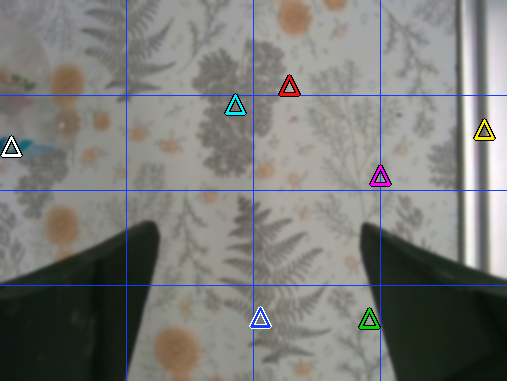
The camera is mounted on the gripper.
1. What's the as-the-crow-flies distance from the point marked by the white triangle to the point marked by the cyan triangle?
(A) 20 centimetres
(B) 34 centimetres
A
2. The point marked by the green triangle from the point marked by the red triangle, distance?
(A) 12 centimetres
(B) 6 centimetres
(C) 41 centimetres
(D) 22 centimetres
D
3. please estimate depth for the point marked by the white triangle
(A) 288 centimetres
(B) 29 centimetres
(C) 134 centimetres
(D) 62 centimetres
B
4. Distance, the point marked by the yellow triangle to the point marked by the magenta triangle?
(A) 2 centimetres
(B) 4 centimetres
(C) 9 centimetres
C
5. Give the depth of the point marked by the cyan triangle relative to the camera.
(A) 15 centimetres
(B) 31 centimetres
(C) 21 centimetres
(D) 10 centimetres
B
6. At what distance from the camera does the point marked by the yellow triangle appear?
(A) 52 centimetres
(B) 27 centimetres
B
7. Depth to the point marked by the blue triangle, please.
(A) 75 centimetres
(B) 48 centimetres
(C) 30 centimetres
C
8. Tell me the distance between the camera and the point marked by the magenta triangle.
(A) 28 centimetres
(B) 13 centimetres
A
